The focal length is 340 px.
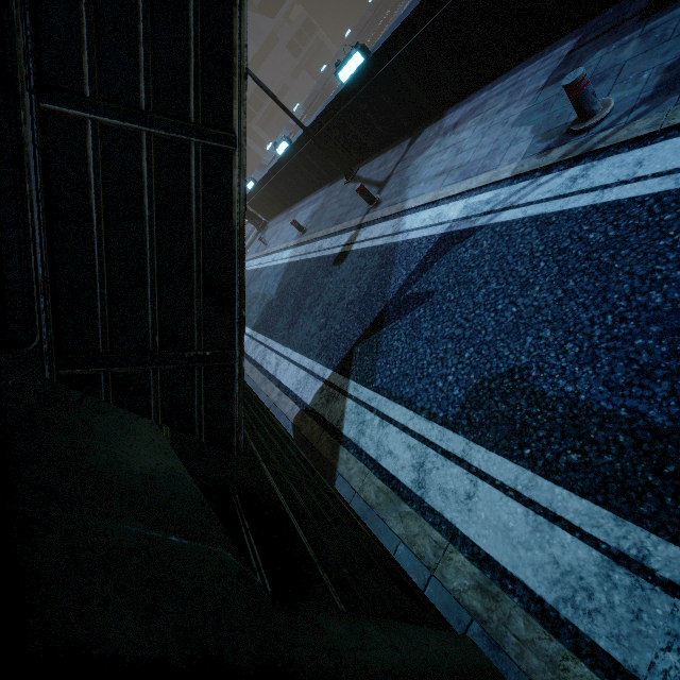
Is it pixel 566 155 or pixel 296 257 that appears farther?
pixel 296 257

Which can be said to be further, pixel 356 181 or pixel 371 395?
pixel 356 181

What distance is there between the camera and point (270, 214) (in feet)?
69.3

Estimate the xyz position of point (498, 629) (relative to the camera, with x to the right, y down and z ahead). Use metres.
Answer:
(1.06, 1.94, 2.28)

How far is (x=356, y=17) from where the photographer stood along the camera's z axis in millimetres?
66125

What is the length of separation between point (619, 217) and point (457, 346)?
193 centimetres

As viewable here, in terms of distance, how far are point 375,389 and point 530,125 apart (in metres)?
4.64

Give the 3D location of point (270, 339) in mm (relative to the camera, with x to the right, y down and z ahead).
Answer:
(-1882, -14, 9195)

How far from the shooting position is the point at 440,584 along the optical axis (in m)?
2.67

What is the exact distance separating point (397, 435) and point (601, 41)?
6.33 metres

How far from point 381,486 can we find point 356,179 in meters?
10.2

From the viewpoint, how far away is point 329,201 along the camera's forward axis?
12367 mm

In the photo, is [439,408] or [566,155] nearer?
[439,408]

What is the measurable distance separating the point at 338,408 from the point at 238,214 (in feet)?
13.7

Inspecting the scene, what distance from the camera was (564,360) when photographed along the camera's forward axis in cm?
291

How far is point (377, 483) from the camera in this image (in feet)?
12.2

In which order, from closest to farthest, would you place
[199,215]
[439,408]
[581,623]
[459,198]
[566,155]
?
1. [199,215]
2. [581,623]
3. [439,408]
4. [566,155]
5. [459,198]

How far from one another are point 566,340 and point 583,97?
3155mm

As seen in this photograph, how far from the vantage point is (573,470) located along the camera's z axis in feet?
8.04

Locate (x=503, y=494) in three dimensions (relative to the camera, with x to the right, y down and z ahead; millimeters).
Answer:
(1305, 1237, 2721)

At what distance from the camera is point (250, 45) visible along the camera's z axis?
59156 millimetres

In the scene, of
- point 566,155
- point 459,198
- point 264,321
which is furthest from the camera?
point 264,321

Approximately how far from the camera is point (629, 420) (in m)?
2.36
